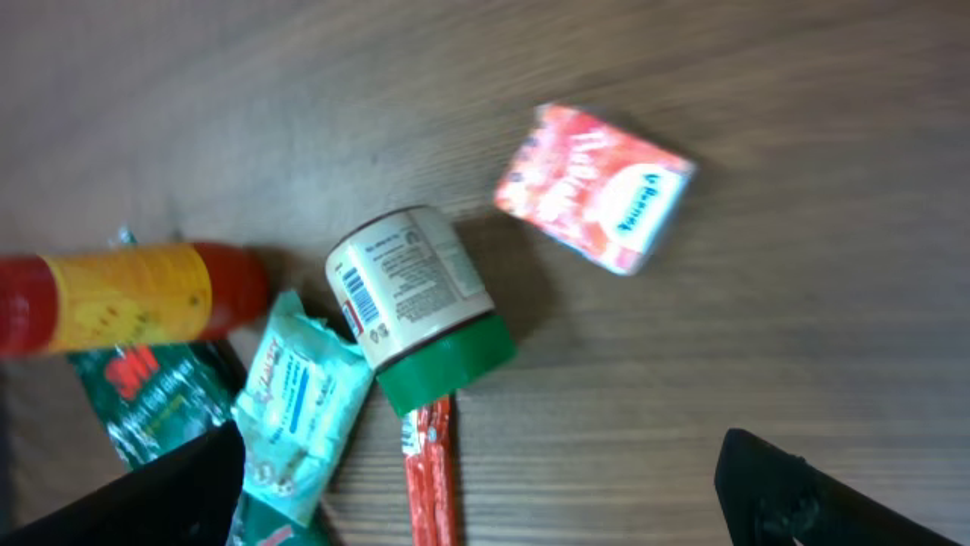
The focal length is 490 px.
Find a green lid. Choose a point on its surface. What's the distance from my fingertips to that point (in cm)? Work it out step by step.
Where the fingertips would meet: pixel (479, 452), depth ≈ 9.5 cm
Green lid: pixel (459, 357), depth ≈ 21.0 cm
Forward = object depth - fingertip depth = 21.0 - 9.5 = 11.5 cm
Right of the fingertips ≈ -0.9 cm
Down from the fingertips ≈ 0.2 cm
Straight-line distance = √(forward² + right² + down²) = √(11.5² + (-0.9)² + 0.2²) = 11.5 cm
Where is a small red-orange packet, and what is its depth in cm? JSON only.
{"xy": [426, 431], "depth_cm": 27.4}
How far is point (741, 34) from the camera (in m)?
0.22
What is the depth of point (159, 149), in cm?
35.7
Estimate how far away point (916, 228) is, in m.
0.20
